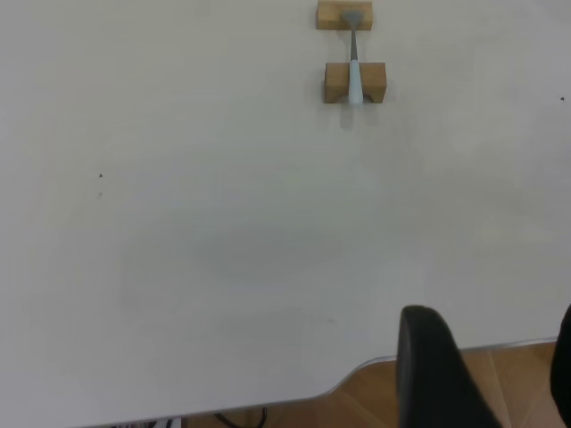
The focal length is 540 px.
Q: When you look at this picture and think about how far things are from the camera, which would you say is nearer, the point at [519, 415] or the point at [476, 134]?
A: The point at [476, 134]
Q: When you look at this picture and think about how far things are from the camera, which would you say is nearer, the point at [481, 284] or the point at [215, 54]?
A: The point at [481, 284]
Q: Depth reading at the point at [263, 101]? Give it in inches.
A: Approximately 22.9 in
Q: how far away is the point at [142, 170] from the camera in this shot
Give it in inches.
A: Approximately 21.5 in
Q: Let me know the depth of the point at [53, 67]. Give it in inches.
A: Approximately 23.8 in
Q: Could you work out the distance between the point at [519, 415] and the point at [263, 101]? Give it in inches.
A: Approximately 47.5 in
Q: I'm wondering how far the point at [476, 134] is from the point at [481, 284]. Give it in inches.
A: Approximately 6.4 in
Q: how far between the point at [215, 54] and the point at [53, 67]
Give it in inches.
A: Approximately 7.0 in
